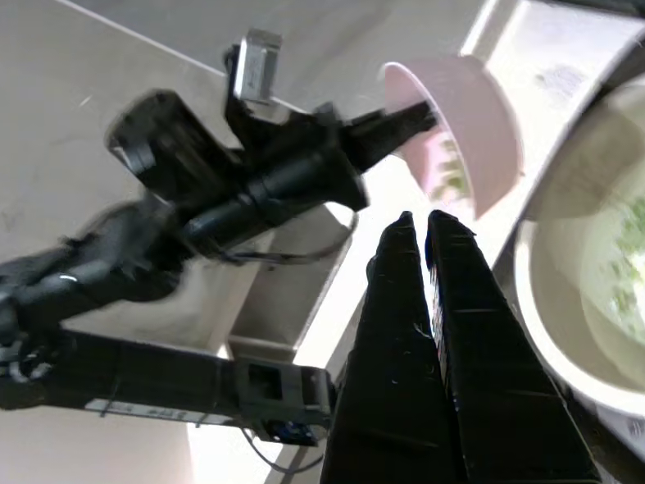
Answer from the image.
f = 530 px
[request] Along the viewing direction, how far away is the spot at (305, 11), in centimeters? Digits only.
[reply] 72.3
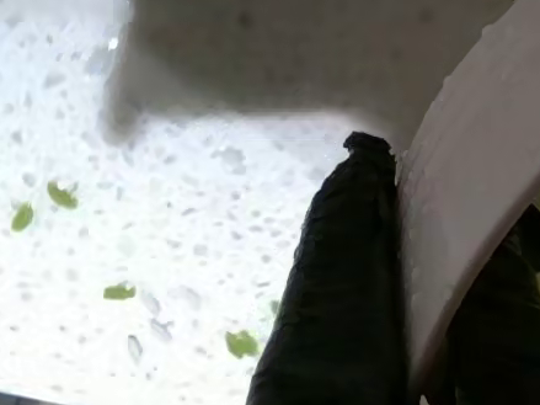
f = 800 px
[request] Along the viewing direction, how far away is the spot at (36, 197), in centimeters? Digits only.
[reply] 19.6
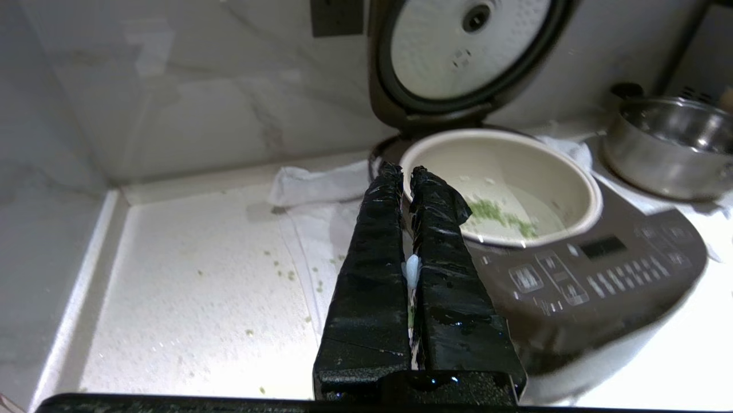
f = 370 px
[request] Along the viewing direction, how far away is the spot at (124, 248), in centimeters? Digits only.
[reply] 57.5
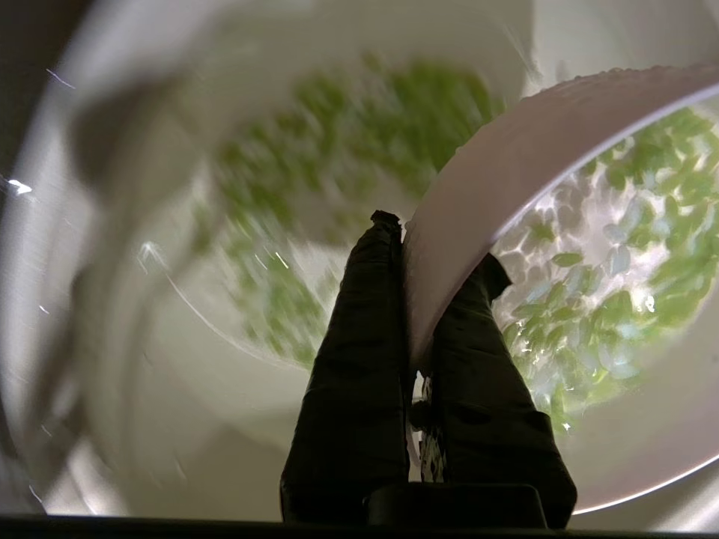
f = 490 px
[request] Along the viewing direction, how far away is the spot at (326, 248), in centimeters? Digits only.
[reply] 22.5
